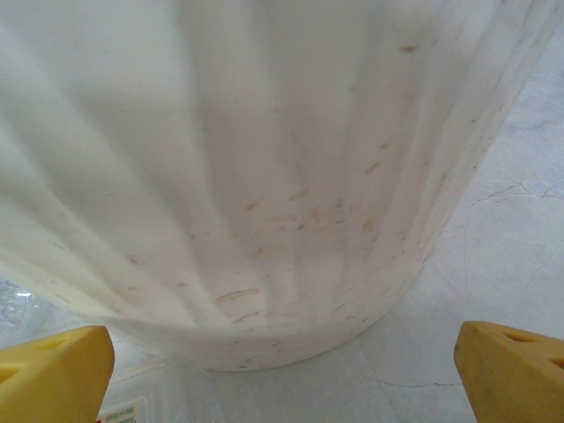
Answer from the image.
point (256, 382) z-depth - 0.149 m.
point (68, 233) vs point (171, 389) nearer camera - Point (68, 233).
distance between point (171, 389) and point (84, 136) - 0.137 m.
point (335, 368) camera distance - 0.149 m.
depth of point (92, 196) - 0.056 m.
point (368, 373) vs point (84, 136) nearer camera - Point (84, 136).
line length point (335, 368) to point (92, 196) - 0.128 m.
